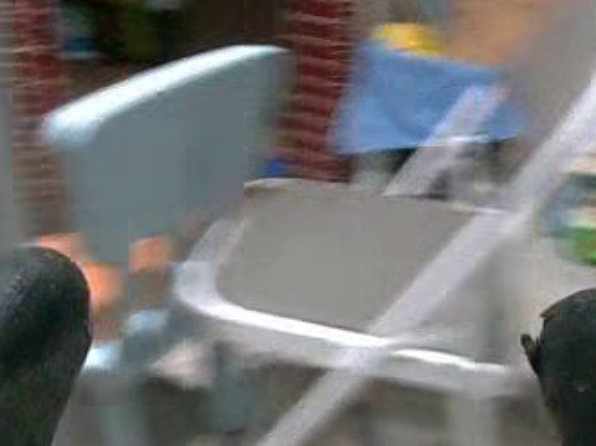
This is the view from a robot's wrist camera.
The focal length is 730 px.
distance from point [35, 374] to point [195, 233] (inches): 33.6
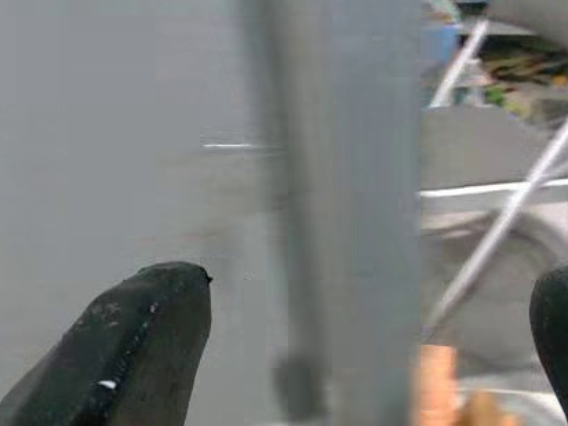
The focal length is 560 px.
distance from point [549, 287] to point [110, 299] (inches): 3.0
